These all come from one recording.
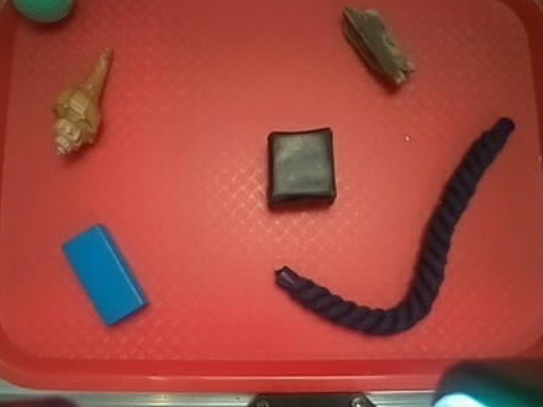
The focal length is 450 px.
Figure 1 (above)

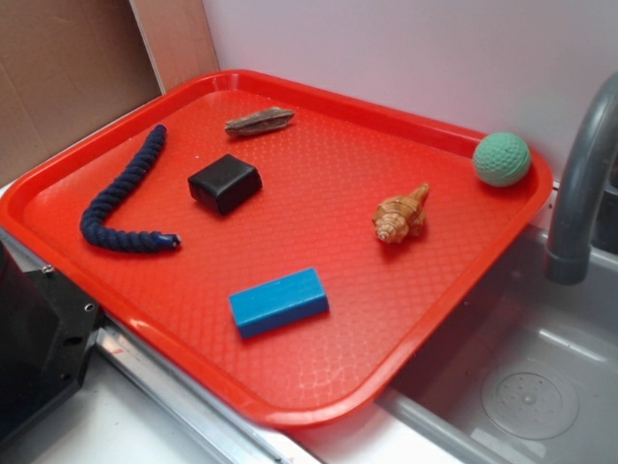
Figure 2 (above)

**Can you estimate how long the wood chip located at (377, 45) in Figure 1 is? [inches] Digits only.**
2.6

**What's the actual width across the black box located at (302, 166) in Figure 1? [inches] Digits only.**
1.6

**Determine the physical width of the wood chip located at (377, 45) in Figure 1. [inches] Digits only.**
1.0

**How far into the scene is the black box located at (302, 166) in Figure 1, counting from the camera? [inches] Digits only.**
11.5

